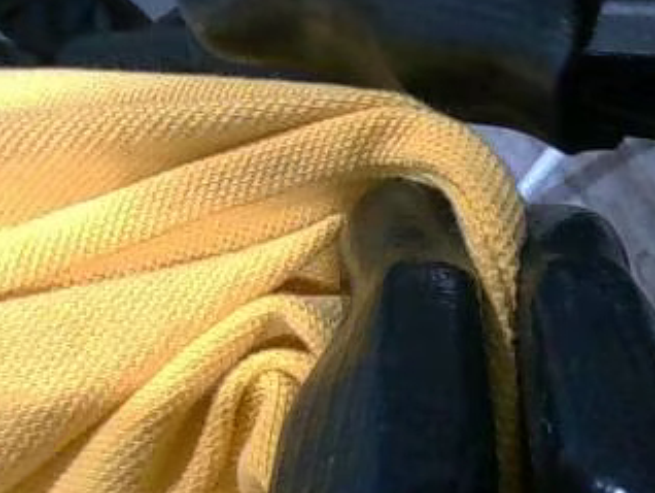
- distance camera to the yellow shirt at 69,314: 9.6 centimeters
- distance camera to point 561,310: 7.0 centimeters
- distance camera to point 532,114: 8.8 centimeters
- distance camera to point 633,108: 8.7 centimeters
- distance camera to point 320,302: 9.7 centimeters
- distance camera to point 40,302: 9.7 centimeters
